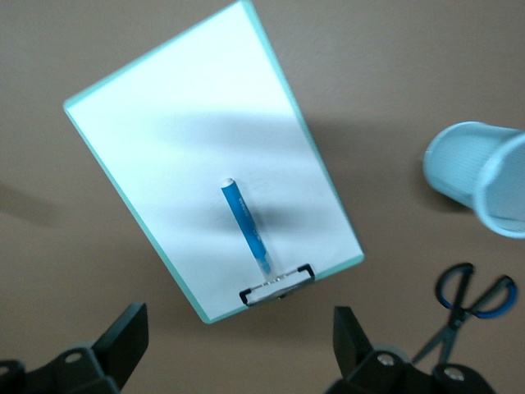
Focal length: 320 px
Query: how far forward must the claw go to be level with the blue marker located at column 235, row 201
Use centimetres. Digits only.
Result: 18.9
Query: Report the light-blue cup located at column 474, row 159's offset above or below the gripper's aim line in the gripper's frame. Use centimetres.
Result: up 8.0
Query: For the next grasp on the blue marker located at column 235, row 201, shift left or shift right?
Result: left
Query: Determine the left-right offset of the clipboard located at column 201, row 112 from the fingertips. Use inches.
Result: left 2.1
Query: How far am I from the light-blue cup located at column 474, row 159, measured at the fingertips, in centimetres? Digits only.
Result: 23.2
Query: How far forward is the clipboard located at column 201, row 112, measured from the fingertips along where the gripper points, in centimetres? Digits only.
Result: 18.5
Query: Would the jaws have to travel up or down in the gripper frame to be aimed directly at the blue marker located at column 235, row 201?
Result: up
